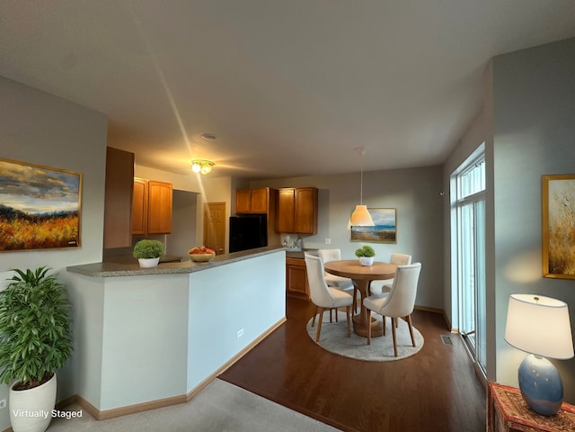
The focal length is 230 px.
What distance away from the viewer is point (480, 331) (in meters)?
2.46

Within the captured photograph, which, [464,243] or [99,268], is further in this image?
[464,243]

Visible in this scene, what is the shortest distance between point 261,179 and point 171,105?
3.61 metres

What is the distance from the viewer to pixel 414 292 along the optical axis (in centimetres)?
272

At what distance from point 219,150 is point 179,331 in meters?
2.33

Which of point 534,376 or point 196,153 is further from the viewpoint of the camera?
point 196,153

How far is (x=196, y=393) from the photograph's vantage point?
2.05 metres

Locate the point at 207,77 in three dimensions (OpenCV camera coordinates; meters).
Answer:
(-0.58, -0.99, 1.65)

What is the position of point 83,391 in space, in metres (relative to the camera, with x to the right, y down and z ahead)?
(-1.70, 1.45, 1.91)

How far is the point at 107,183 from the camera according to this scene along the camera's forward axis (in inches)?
95.7

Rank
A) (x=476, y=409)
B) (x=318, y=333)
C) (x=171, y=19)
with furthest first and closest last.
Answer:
(x=318, y=333) > (x=476, y=409) > (x=171, y=19)

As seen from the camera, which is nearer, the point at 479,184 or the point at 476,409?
the point at 476,409

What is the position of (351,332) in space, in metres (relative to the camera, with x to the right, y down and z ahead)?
(0.90, 1.63, 3.22)

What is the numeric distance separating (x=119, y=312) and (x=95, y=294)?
25 cm

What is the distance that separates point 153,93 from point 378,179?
3967mm

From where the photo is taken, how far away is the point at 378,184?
455 cm

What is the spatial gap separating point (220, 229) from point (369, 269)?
346 centimetres

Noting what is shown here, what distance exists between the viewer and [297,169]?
4.54 meters

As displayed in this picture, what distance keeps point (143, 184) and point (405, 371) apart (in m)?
4.43

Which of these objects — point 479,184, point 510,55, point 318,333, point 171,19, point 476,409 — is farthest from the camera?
point 318,333

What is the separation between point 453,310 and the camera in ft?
10.7

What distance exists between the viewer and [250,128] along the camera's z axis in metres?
2.53

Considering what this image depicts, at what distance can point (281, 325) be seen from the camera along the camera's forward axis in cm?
348
